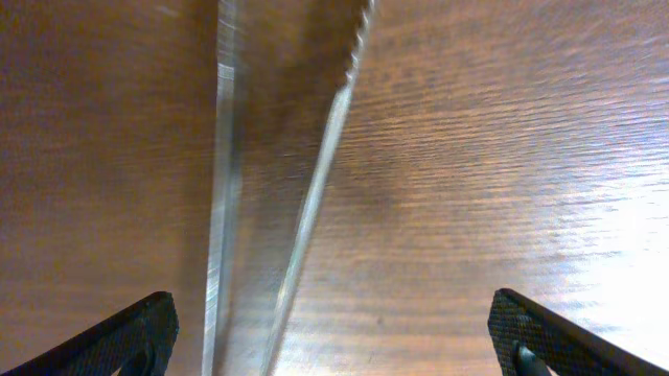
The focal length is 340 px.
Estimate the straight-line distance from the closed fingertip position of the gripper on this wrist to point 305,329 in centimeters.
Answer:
5.9

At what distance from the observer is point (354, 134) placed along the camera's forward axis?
11.6cm

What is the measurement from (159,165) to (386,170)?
0.085 meters

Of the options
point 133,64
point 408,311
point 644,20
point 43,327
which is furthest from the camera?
point 43,327

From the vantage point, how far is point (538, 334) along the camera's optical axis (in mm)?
74

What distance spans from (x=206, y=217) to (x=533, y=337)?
4.48 inches

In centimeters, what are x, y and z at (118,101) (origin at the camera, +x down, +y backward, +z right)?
(-3.2, -12.2, -7.9)

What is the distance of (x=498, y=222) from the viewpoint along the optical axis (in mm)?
121

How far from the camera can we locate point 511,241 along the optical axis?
0.402ft

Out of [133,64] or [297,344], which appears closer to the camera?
[133,64]

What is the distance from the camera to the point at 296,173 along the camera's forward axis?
0.123 m

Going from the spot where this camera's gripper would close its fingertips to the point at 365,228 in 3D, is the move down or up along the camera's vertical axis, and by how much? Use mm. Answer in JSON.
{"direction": "up", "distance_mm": 19}

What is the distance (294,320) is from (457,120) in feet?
0.340

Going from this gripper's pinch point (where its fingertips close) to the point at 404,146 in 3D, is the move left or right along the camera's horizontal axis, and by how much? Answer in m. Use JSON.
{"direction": "right", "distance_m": 0.024}

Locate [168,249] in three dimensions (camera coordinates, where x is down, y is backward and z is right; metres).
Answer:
(0.025, -0.141, -0.070)

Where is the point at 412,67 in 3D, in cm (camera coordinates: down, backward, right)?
(-3.8, -10.7, 2.4)

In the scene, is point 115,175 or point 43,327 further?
point 43,327

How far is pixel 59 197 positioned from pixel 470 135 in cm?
16.3

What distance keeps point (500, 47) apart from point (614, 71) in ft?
0.114

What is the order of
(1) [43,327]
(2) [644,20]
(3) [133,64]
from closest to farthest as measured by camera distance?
(2) [644,20] < (3) [133,64] < (1) [43,327]

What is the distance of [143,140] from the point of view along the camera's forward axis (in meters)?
0.126

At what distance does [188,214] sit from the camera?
134mm

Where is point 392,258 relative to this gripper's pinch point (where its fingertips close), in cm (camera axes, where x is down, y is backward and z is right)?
(-0.7, -3.5, 2.2)

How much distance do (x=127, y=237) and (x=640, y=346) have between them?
21.0cm

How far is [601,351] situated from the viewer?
0.061 metres

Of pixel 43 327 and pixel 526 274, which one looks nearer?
pixel 526 274

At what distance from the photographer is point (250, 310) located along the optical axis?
0.147 metres
